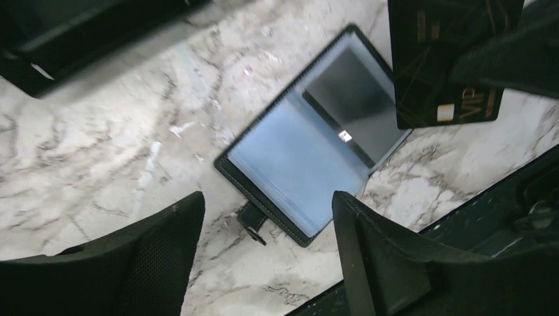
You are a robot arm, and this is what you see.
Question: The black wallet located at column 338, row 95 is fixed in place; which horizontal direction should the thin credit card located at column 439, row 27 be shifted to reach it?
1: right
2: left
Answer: 2

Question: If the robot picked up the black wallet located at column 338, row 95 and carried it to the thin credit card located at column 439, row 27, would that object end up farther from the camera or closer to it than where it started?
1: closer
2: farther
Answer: 1

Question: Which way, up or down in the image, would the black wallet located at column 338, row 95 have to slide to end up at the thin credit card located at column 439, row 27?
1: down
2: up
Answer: 2

